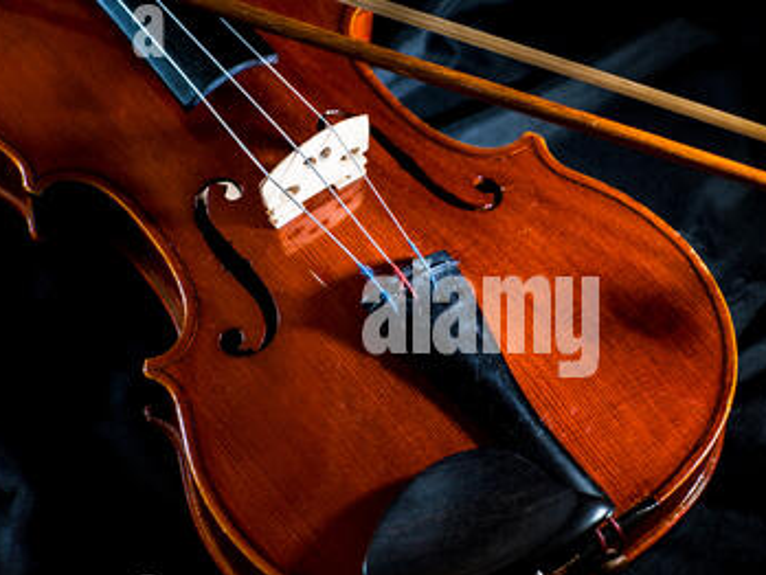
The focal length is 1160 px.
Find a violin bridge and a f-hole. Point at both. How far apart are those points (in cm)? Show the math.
Violin bridge: at (317, 170), depth ~ 37.6 cm
F-hole: at (235, 271), depth ~ 36.8 cm
Gap in the image plane ~ 4.1 cm
Depth gap = 37.6 - 36.8 = 0.8 cm
Distance = sqrt(gap in the image plane**2 + depth gap**2) = sqrt(4.1**2 + 0.8**2) = 4.2 cm
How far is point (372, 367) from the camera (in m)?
0.346
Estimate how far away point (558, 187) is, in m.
0.386
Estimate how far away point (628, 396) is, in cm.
34.3
